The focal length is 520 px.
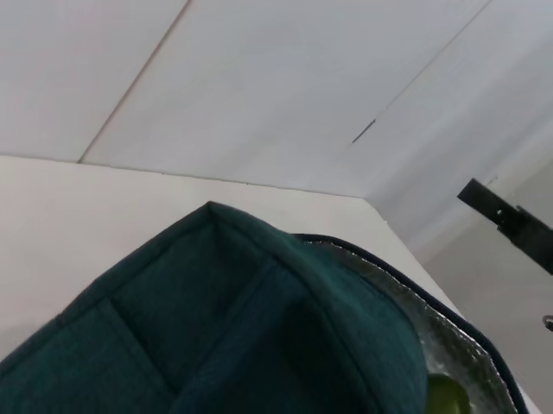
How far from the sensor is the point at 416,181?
41.05 inches

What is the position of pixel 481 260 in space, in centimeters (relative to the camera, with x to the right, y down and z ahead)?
(71.3, 17.4, 179.8)

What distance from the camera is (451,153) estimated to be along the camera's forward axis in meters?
1.025

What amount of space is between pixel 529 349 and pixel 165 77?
5.632 feet

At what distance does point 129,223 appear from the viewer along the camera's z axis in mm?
463

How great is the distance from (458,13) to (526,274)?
134.9 cm

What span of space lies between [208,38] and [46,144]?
0.159m

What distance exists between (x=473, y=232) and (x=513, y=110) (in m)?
0.847

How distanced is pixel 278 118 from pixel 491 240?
1.405 meters

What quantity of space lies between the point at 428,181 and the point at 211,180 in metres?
0.612

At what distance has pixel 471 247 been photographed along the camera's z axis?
71.17 inches

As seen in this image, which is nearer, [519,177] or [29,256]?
[29,256]

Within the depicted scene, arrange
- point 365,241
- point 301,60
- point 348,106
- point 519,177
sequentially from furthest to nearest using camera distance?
point 519,177, point 365,241, point 348,106, point 301,60

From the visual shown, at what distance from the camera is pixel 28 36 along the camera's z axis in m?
0.350

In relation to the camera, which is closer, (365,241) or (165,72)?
(165,72)

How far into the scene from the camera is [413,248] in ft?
5.051

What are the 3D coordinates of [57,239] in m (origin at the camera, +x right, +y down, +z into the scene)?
(-0.159, 0.022, 0.395)

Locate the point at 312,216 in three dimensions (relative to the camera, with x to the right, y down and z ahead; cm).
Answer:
(5.9, 0.9, 75.1)

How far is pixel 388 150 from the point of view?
838mm

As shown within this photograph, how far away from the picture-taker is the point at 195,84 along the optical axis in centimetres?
47.4

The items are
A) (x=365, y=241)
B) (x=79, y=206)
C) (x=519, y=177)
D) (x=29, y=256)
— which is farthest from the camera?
(x=519, y=177)

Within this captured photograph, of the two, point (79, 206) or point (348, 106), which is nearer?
point (79, 206)

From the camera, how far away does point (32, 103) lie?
0.394 metres
